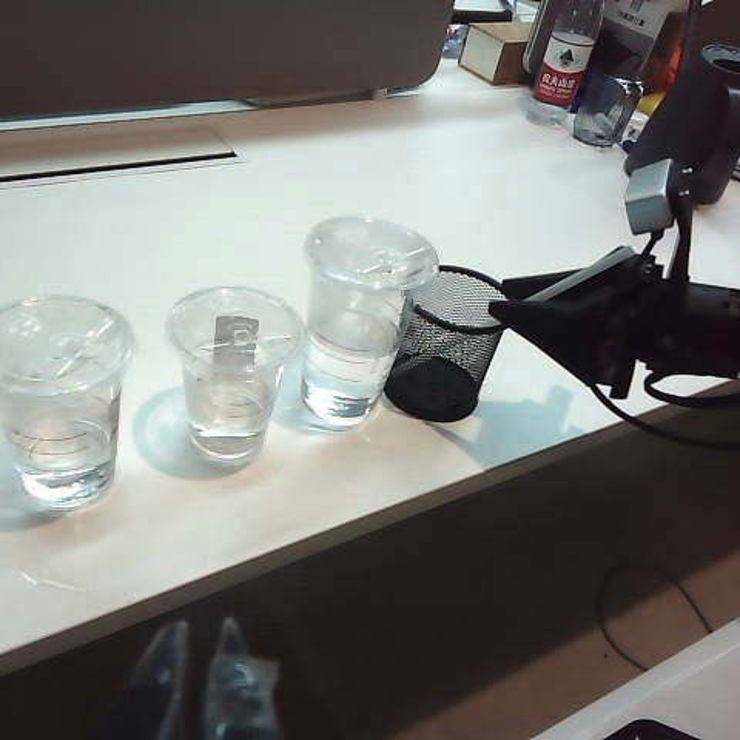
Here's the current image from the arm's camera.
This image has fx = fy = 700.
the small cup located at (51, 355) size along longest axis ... 13.8 centimeters
